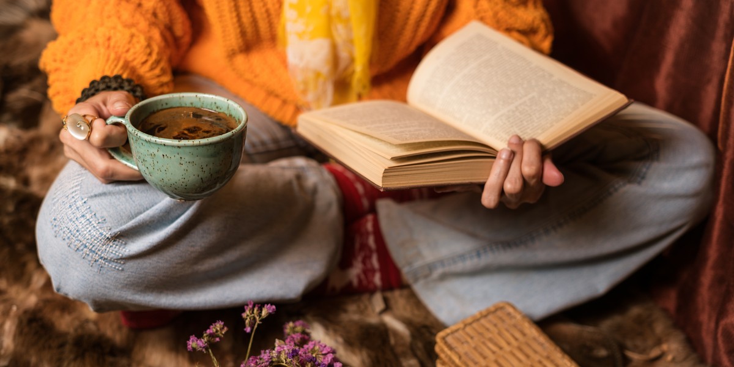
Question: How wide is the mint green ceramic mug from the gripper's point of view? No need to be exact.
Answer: approximately 10 centimeters

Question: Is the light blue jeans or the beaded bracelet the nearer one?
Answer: the beaded bracelet

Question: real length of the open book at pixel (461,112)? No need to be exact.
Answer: approximately 28 centimeters

